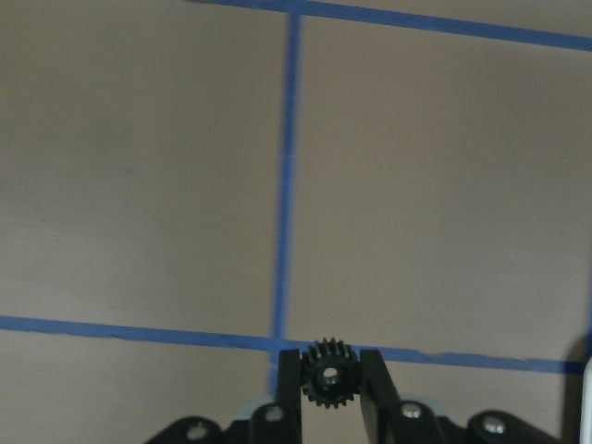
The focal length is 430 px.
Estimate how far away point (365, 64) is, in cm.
30.1
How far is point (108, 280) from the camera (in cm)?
30.4
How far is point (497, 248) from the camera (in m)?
0.315
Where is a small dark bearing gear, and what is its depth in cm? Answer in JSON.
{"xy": [329, 361], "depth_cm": 14.2}
